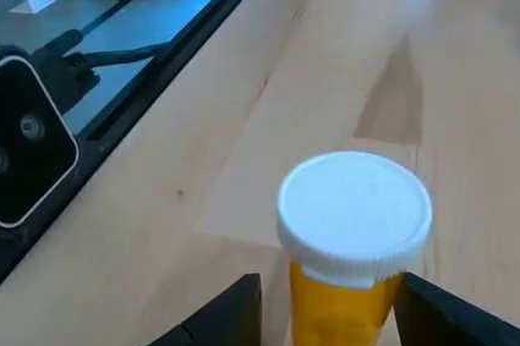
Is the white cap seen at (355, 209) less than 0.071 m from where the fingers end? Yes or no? Yes.
